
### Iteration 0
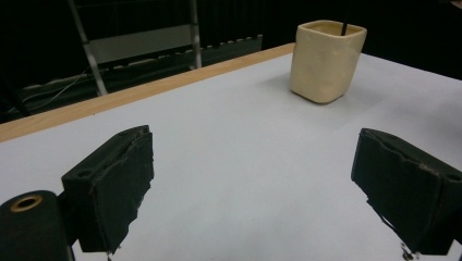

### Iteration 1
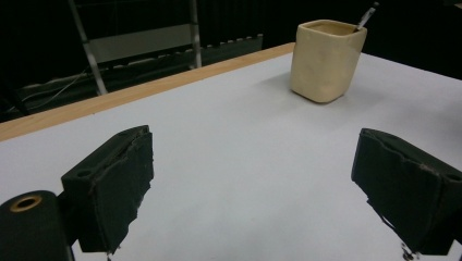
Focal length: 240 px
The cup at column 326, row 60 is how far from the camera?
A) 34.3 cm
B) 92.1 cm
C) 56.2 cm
A
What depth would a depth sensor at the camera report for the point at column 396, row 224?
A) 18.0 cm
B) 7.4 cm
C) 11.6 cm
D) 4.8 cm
B
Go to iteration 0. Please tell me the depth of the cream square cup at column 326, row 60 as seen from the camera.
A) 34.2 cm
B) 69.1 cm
A
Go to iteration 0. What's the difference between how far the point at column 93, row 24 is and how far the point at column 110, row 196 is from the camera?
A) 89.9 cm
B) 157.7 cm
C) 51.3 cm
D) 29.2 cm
B
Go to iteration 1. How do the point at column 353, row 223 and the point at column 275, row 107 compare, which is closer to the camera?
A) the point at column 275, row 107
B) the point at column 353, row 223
B
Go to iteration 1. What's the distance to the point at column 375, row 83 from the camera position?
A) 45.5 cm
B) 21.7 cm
A
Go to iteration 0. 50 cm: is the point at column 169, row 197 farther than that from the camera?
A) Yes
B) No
B
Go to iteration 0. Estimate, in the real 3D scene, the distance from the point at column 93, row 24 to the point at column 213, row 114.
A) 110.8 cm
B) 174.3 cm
B
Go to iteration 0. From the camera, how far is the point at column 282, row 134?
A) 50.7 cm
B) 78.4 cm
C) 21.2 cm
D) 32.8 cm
D
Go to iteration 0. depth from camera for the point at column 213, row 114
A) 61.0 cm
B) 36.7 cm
B
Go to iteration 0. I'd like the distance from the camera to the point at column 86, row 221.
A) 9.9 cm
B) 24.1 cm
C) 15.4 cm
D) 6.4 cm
D
